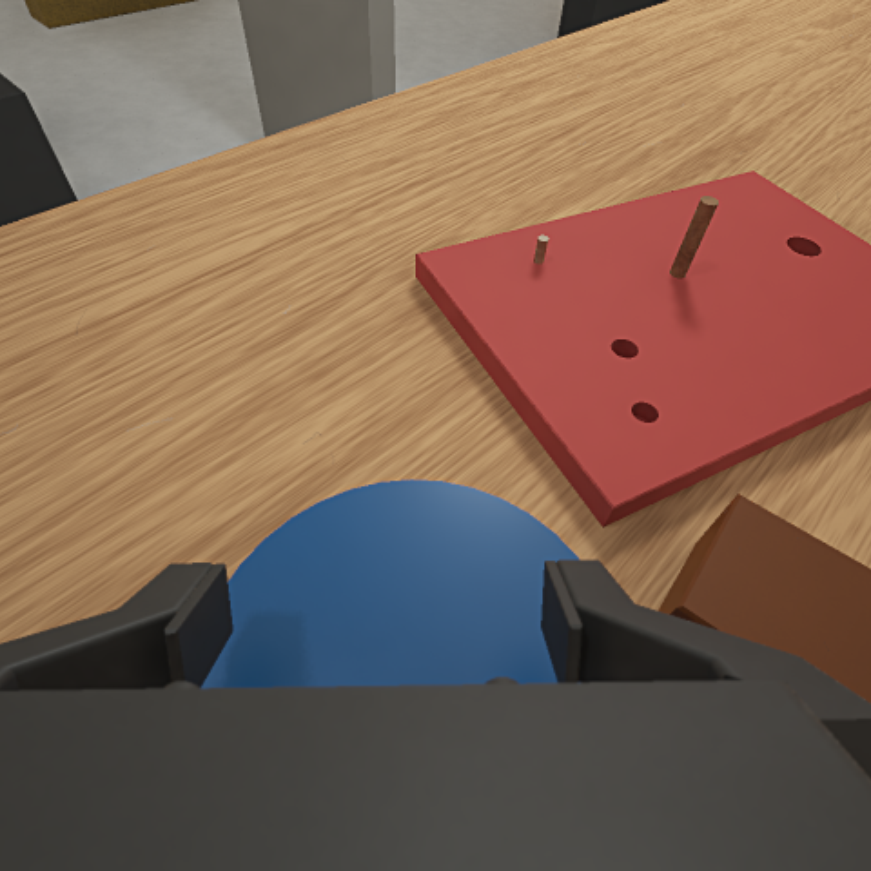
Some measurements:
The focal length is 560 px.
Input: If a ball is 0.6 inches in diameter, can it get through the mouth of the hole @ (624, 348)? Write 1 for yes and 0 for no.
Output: 0
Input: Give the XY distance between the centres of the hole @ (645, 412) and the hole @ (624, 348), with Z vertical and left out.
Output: 1.1 inches
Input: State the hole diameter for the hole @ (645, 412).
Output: 0.3 inches
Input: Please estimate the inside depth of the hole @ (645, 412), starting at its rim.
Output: 0.3 inches
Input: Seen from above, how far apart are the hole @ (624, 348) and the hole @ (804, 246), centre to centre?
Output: 4.5 inches
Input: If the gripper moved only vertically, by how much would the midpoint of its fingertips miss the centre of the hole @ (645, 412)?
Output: 4.0 inches
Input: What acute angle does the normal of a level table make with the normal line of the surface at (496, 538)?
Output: 0°
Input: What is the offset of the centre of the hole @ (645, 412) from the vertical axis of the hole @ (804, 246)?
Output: 5.2 inches
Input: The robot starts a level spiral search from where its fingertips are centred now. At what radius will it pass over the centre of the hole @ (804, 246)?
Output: 9.2 inches
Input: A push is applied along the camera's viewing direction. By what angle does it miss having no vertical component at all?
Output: 52°
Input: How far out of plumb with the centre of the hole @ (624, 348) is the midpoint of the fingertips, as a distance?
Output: 4.8 inches
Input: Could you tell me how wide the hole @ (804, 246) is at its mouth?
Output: 0.6 inches
